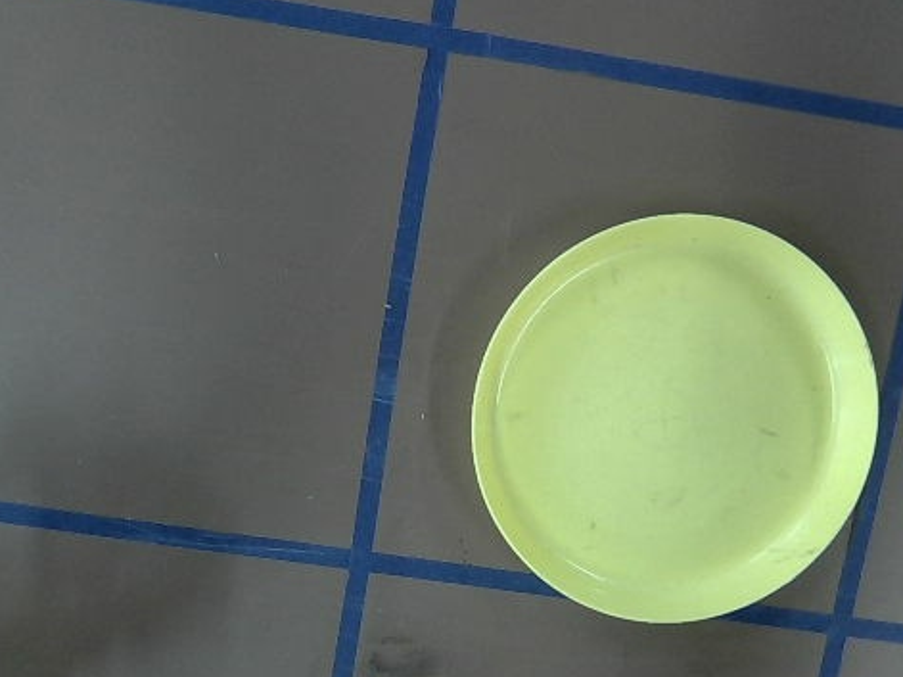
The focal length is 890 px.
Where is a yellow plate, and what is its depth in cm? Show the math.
Position in the image: (673, 407)
Endpoints: (674, 215), (674, 620)
Apparent span = 620 - 215 = 405 px
Real span ≈ 18.3 cm
Depth = focal length · real span / apparent span = 890 · 18.3 / 405 = 40.2 cm
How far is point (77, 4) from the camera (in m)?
0.37
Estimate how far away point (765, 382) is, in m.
0.41
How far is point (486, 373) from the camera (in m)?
0.39
